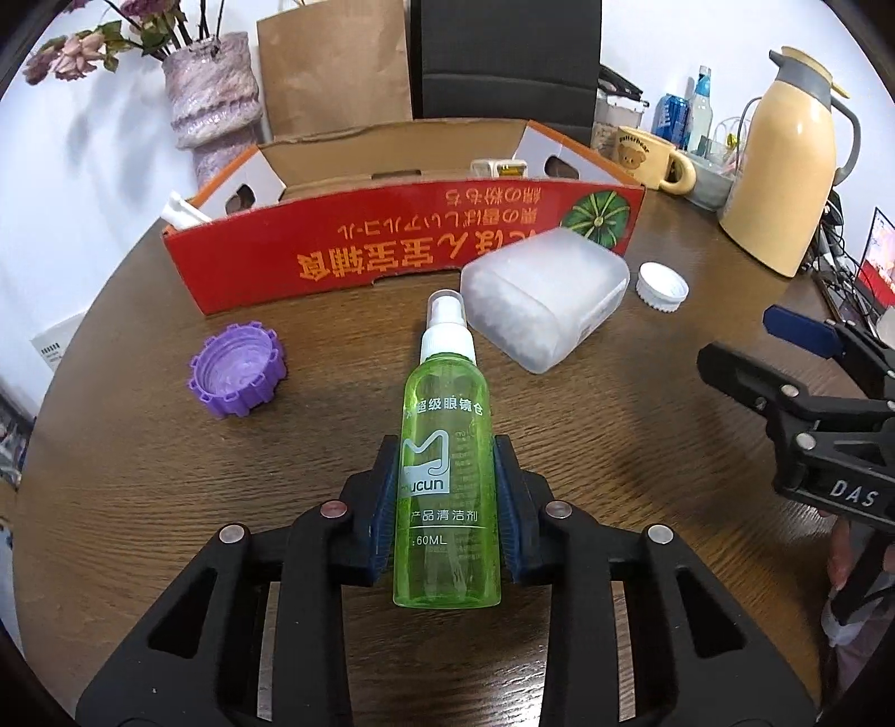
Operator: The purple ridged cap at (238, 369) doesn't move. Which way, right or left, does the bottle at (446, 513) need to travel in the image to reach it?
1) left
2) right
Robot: 1
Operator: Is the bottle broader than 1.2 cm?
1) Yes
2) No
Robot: 1
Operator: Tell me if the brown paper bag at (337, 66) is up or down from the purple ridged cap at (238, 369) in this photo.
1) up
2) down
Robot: 1
